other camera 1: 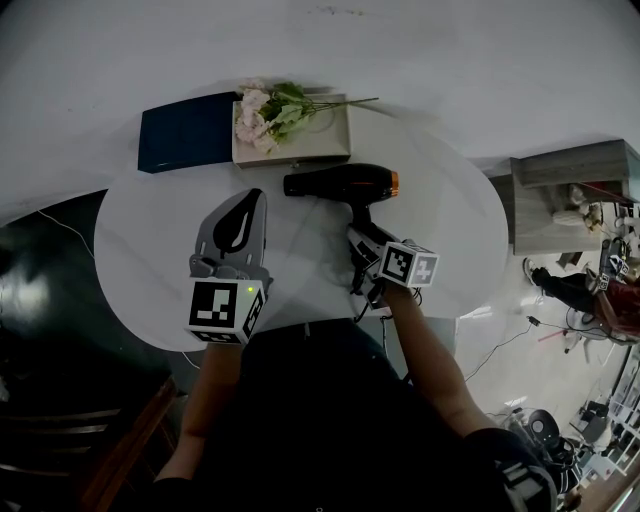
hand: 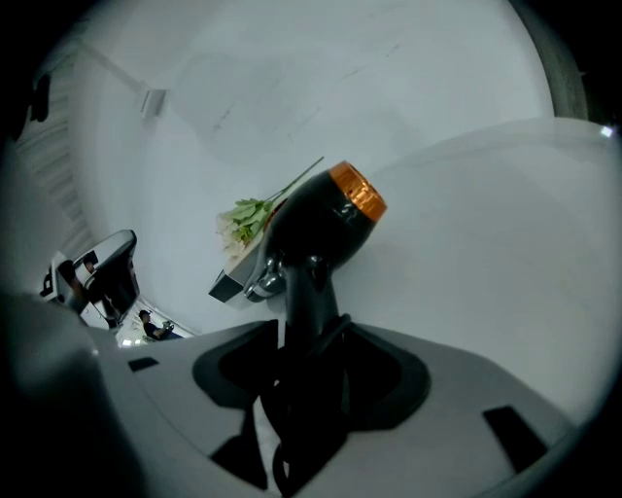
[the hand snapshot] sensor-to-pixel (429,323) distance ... 0.110 metres.
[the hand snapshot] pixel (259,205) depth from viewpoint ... 0.291 metres.
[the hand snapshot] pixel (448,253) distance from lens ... 0.125 metres.
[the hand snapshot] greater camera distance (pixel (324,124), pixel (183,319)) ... Pixel (183,319).
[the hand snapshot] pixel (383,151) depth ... 0.256 metres.
